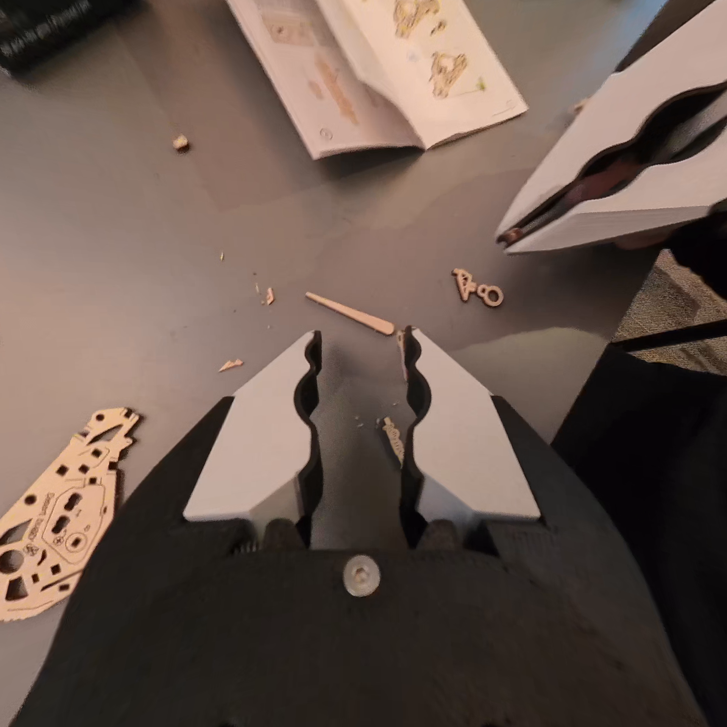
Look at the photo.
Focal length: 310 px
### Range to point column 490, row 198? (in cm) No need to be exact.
21 centimetres

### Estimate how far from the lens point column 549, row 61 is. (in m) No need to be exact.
0.23 metres

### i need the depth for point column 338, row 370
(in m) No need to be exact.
0.17 metres

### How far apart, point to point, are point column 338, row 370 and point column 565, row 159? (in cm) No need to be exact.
13 centimetres

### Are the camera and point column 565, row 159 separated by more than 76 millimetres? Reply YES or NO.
YES

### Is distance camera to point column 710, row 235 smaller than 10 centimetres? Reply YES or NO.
NO

